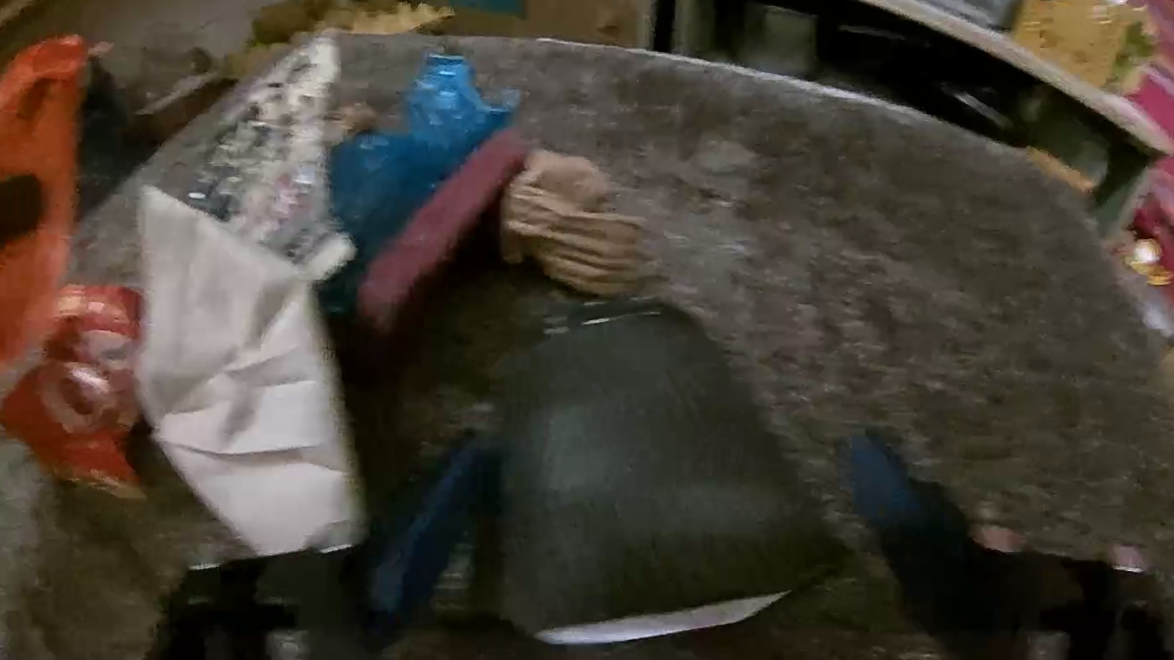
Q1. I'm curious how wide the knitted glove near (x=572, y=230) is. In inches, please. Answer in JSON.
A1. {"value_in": 2.0}

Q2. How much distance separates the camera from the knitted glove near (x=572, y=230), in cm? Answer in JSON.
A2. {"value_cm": 16.6}

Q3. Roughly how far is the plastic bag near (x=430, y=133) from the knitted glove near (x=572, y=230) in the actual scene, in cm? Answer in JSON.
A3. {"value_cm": 6.5}

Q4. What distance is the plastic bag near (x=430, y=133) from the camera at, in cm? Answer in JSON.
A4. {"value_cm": 16.6}

